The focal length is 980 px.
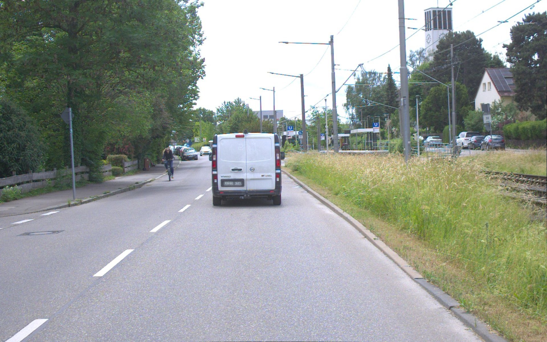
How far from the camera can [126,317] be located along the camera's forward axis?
28.8ft

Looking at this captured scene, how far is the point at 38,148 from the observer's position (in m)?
37.0

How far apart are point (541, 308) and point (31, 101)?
126 ft

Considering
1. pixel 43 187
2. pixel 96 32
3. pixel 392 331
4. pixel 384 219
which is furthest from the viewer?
pixel 96 32

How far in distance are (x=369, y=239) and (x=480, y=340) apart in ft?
26.2

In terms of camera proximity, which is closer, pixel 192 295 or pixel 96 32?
pixel 192 295

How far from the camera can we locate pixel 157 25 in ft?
144

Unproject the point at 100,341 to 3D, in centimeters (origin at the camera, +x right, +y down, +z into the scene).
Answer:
(-135, 136, 768)

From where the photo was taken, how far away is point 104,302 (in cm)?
954

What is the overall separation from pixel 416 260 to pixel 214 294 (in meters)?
3.22

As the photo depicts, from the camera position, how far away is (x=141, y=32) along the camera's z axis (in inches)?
1579

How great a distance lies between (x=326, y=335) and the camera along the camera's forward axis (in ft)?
26.1

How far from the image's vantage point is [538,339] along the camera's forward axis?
7395 millimetres

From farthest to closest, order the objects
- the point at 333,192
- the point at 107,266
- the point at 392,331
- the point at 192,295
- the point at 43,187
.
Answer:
the point at 43,187
the point at 333,192
the point at 107,266
the point at 192,295
the point at 392,331

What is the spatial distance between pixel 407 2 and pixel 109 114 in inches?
620

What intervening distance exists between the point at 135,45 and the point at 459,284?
34.2 meters

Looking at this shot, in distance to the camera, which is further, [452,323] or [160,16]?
[160,16]

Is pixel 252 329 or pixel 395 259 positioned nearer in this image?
pixel 252 329

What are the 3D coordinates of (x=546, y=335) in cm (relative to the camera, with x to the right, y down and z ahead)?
(210, 128, 748)

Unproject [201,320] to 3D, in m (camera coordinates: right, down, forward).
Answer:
(-0.62, 1.34, 8.59)

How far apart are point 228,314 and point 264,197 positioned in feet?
55.4

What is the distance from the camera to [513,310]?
8768 millimetres

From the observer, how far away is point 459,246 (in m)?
12.7
